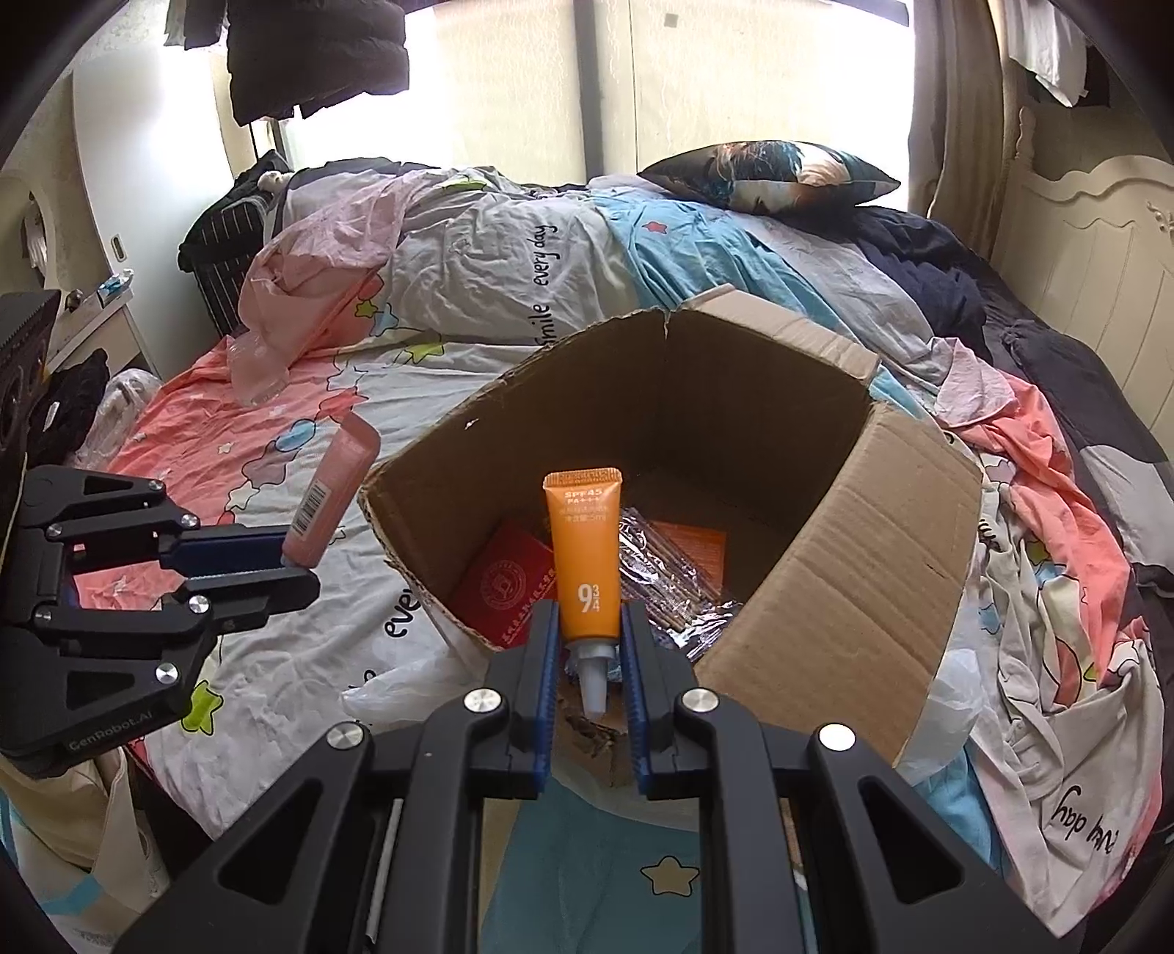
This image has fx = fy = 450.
<question>Between the box at pixel [735, 415] and the red packet at pixel [507, 577], what's the distance (centimetres)? No need to be exact.</question>
<answer>19 centimetres.</answer>
<question>what depth is the small orange plastic tube at pixel [580, 498] at
Answer in centimetres. No need to be exact.</question>
<answer>13 centimetres.</answer>
<question>Please compare the red packet at pixel [507, 577] and the box at pixel [735, 415] and say which is nearer to the camera.</question>
<answer>The red packet.</answer>
